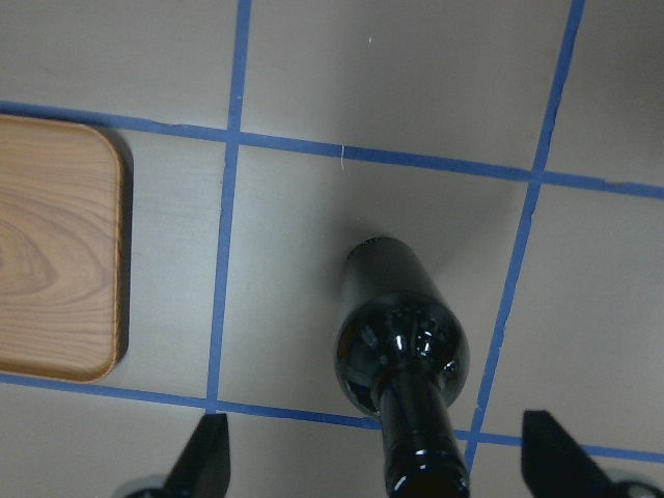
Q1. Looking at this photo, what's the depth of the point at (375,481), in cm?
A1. Approximately 45.3 cm.

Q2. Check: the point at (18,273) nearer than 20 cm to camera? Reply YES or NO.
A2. NO

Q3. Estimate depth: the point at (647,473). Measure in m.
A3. 0.445 m.

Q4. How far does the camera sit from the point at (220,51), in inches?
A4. I'd say 14.2 in.

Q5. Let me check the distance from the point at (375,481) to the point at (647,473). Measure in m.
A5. Looks like 0.255 m.

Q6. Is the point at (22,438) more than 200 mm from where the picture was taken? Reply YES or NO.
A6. YES

